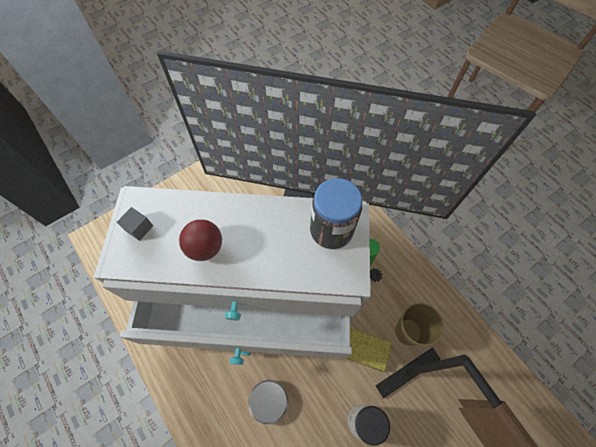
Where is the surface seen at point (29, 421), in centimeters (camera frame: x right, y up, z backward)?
(-108.8, -80.1, -156.6)

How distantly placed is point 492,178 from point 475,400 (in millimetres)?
1693

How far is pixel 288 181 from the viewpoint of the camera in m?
0.892

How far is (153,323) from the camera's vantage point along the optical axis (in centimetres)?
79.3

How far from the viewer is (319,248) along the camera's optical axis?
637mm

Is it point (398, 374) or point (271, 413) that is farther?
point (398, 374)

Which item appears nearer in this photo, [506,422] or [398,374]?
[506,422]

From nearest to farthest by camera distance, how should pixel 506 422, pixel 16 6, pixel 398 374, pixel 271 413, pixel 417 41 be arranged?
pixel 506 422 → pixel 271 413 → pixel 398 374 → pixel 16 6 → pixel 417 41

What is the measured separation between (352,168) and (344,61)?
187.2 cm

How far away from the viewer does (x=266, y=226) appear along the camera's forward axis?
2.138ft

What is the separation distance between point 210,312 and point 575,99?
2.564 m

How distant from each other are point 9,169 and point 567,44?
2588mm

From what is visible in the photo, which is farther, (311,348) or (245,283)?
(311,348)

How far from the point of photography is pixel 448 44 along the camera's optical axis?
2.477 metres

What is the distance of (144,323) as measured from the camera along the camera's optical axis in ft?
2.538

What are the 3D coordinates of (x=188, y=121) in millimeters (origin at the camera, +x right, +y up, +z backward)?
(-220, 204, -759)

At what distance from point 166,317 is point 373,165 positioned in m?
0.529

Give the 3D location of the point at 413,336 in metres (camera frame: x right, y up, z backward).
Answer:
(0.270, -0.264, -0.898)

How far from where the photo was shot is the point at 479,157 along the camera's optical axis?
676 mm

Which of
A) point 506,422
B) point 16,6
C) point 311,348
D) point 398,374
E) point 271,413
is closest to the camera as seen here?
point 506,422

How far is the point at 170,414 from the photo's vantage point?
83.1 cm

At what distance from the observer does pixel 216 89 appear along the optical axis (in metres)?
0.657

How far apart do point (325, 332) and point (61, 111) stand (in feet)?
5.151
